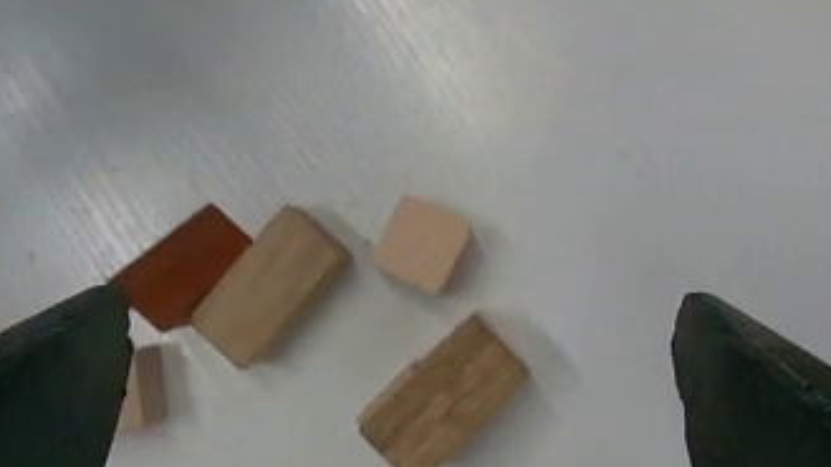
If a printer prints this photo starting from its bottom edge, which of the grained brick located at <445, 397> or the pale cube located at <423, 243> gets printed first?
a: the pale cube
b: the grained brick

b

Suppose something hits the pale cube located at <423, 243> on the side opposite the reddish block located at <180, 266>. Does the pale cube located at <423, 243> move left or right in the image?
a: right
b: left

b

A robot computes the horizontal offset from the grained brick located at <445, 397> to the tan brick located at <274, 281> in image pixels, with x increasing rightward. Is that offset negative or positive?
a: negative
b: positive

a

For someone standing across from the camera and looking straight back at it, is the pale cube located at <423, 243> to the right or left of the reddish block located at <180, 266>?
a: right
b: left

b

In standard image coordinates, where y grows downward, which of the tan brick located at <274, 281> or the grained brick located at <445, 397> has the larger y value?
a: the tan brick
b: the grained brick

b

If a robot asked for the item further right, in the camera's view, chose wrongly, which did it take, the grained brick located at <445, 397> or the tan brick located at <274, 281>?
a: the tan brick
b: the grained brick

a

